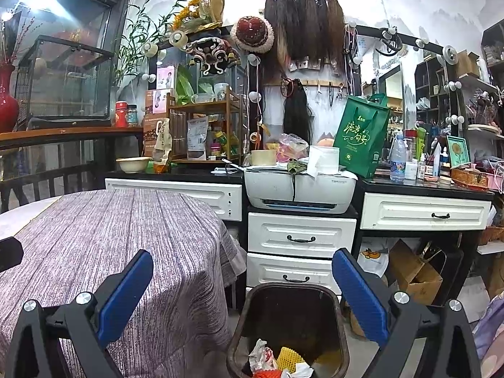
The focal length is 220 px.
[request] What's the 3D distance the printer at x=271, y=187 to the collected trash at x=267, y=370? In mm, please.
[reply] 601 mm
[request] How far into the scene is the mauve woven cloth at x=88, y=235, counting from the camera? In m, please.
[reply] 0.381 m
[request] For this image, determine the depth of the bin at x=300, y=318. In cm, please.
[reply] 51.2 cm
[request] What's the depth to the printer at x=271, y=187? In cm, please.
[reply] 80.7 cm
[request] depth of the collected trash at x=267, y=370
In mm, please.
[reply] 402 mm
